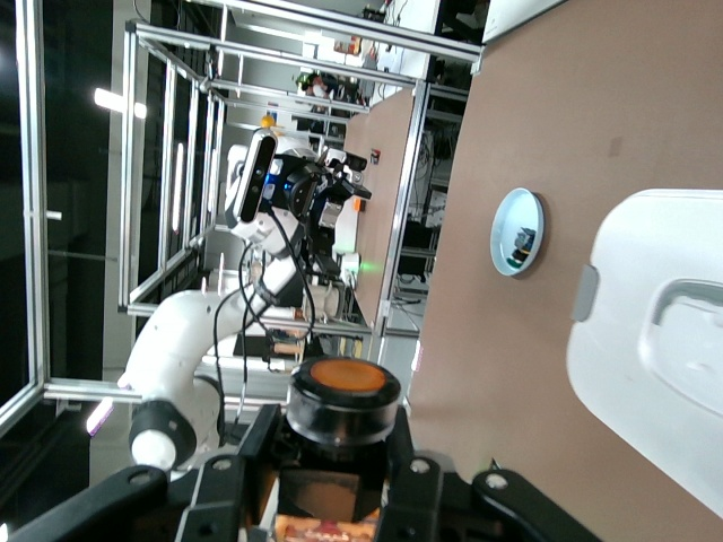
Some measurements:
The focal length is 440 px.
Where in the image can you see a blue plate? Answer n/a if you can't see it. x=517, y=233
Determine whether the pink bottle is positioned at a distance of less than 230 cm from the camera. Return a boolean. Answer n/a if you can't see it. n/a
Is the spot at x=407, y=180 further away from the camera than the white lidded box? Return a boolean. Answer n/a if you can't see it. True
